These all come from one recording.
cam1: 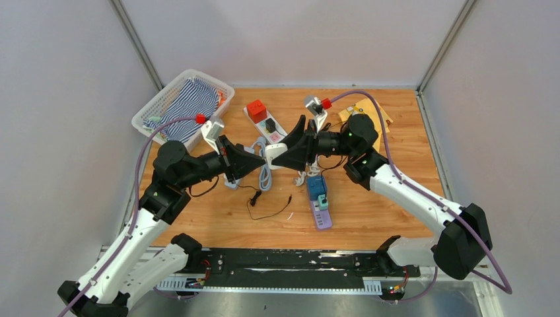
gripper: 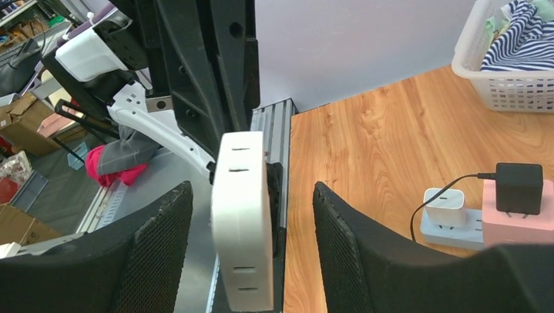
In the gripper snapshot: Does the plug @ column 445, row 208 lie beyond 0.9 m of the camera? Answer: Nope.
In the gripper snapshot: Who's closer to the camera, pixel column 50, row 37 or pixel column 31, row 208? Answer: I'd say pixel column 50, row 37.
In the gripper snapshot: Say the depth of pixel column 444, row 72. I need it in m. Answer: I'd say 0.636 m.
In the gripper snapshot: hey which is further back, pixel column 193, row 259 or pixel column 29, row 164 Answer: Pixel column 29, row 164 lies farther out.
